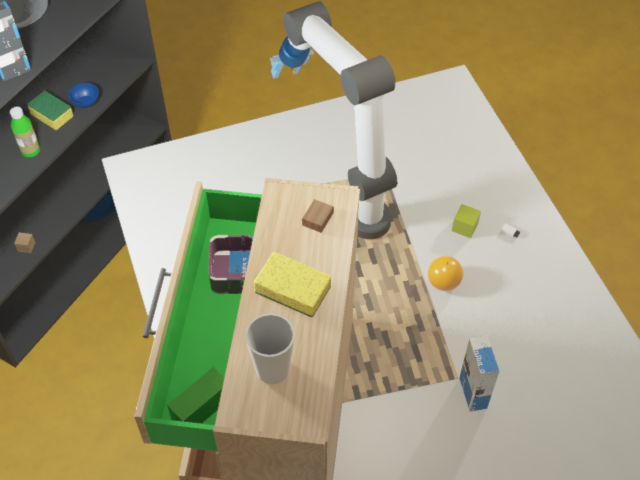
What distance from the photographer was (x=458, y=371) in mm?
2074

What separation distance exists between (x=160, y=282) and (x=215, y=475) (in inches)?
15.45

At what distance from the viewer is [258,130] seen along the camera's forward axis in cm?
248.9

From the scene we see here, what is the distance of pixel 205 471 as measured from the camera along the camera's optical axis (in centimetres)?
180.2

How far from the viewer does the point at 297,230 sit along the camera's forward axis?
1.71 meters

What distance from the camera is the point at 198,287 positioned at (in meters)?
1.77

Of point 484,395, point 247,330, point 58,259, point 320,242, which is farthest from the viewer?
point 58,259

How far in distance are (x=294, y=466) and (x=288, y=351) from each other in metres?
0.23

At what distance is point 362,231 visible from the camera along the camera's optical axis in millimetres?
2255

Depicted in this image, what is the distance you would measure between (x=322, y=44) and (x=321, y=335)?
0.78m

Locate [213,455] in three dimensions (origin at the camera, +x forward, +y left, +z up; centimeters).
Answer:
(182.1, 20.6, -41.6)

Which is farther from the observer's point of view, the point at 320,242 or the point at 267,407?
the point at 320,242

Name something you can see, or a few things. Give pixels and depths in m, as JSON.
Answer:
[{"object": "tray", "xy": [228, 262], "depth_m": 1.799}]

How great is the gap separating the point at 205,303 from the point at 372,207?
1.973ft

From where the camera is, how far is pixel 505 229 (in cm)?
228.1

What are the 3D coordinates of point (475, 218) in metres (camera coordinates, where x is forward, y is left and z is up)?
(2.256, -0.372, 0.051)

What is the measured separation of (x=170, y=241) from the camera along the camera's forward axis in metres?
2.28

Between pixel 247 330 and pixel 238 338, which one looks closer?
pixel 247 330
